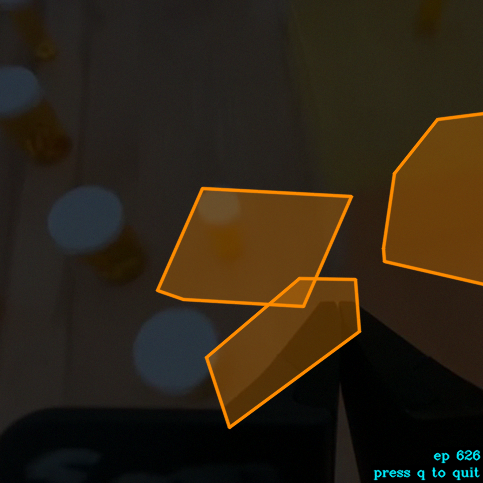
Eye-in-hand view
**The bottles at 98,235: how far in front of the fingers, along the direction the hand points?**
147mm

